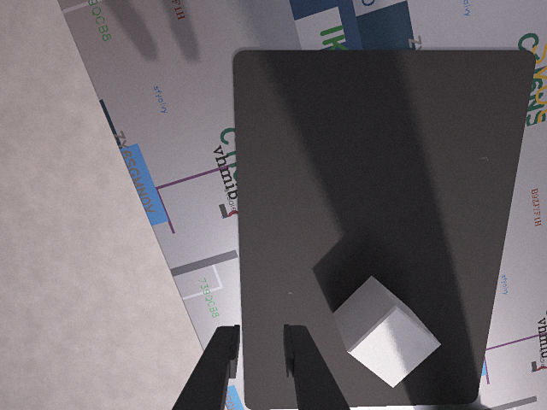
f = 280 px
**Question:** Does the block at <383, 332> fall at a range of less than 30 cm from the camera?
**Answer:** yes

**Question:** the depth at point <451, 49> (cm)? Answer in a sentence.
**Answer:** Relative to the camera, point <451, 49> sits at a depth of 20.2 cm.

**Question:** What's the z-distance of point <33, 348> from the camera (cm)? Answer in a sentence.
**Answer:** Relative to the camera, point <33, 348> sits at a depth of 105.1 cm.

